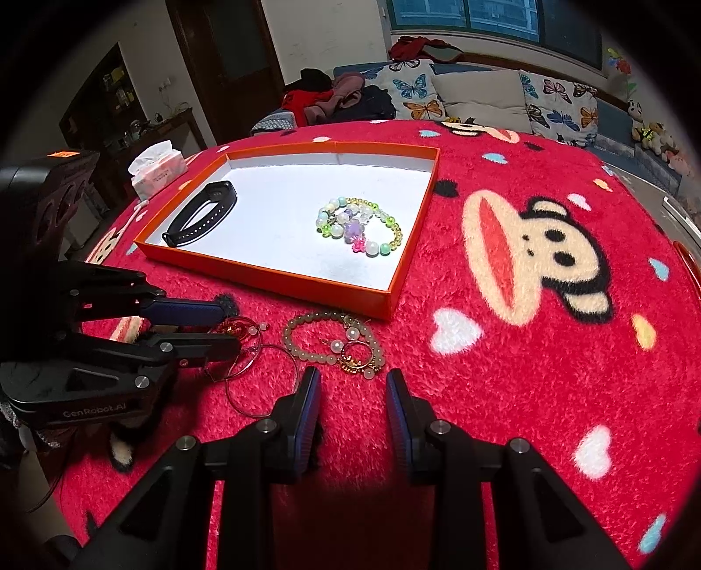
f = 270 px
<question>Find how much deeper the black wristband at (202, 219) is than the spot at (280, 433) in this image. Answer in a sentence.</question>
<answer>Measured from the camera, the black wristband at (202, 219) sits behind the spot at (280, 433) by 0.162 metres.</answer>
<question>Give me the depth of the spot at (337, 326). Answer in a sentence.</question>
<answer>The image puts the spot at (337, 326) at a depth of 0.168 metres.</answer>
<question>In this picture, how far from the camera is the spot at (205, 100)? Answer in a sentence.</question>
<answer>Seen from the camera, the spot at (205, 100) lies at a depth of 1.659 metres.</answer>
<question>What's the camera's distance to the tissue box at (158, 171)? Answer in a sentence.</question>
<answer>The camera is separated from the tissue box at (158, 171) by 0.386 metres.</answer>
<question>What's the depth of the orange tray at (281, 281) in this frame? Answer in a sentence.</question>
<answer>Relative to the camera, the orange tray at (281, 281) sits at a depth of 0.167 metres.</answer>
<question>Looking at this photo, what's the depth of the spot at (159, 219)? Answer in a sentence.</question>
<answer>The depth of the spot at (159, 219) is 0.264 metres.</answer>
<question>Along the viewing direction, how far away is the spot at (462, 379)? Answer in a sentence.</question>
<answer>The z-distance from the camera to the spot at (462, 379) is 0.134 metres.</answer>
